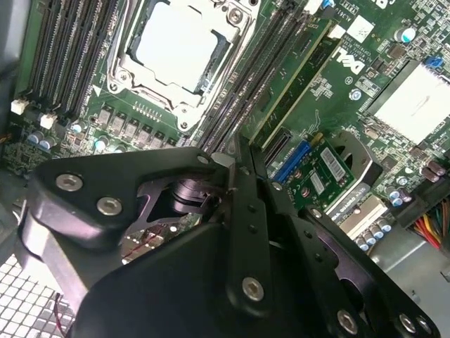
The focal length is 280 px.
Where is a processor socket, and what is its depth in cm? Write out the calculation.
Pixel: (181, 46)
Edge pixels: (127, 14), (230, 71)
Apparent size = √((230 − 127)² + (71 − 14)²) = 118 px
Real size ≈ 7.3 cm
Distance = focal length × real size / apparent size = 280 × 7.3 / 118 = 17.3 cm
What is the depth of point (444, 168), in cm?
21.1
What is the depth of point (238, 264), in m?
0.07
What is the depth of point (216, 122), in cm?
20.7
